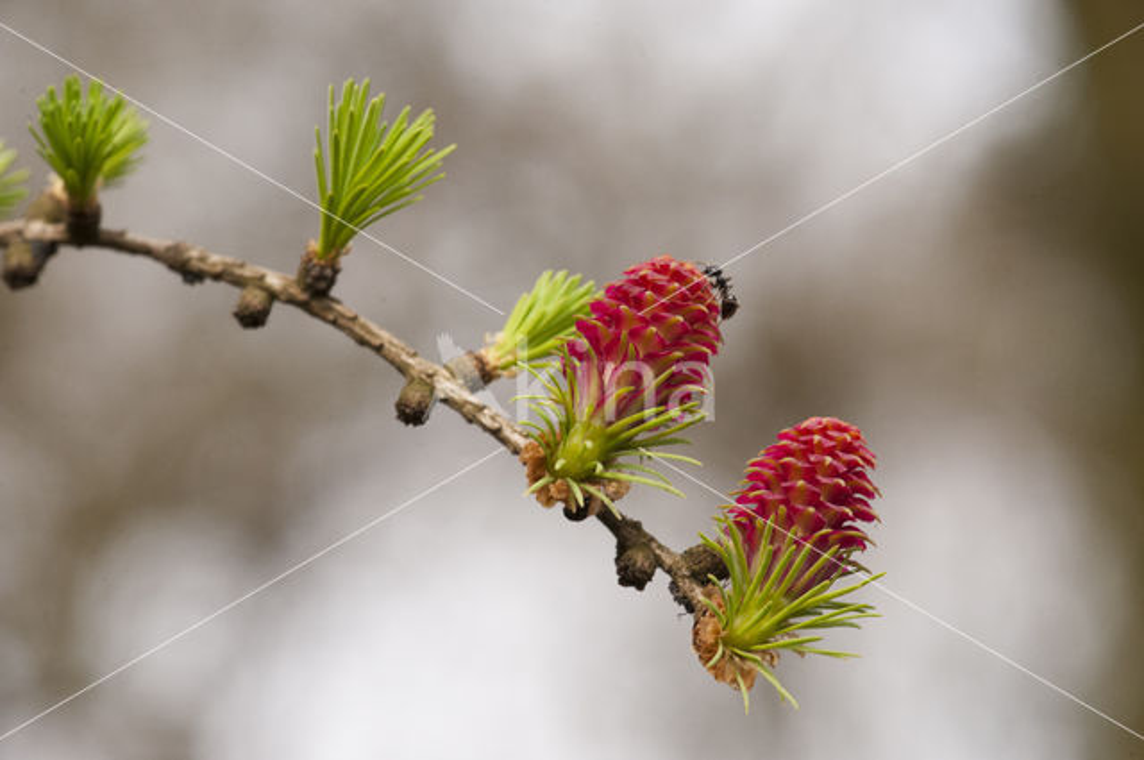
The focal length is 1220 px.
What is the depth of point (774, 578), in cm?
9.6
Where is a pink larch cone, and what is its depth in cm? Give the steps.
Position in the image: (810, 490)
Opposite edges: (794, 591), (842, 422)
Apparent size = sqrt((842 - 794)**2 + (591 - 422)**2) = 176 px
True size ~ 1.4 cm
Distance = focal length * true size / apparent size = 1220 * 1.4 / 176 = 9.7 cm
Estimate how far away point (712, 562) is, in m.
0.100
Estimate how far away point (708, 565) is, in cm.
10.0
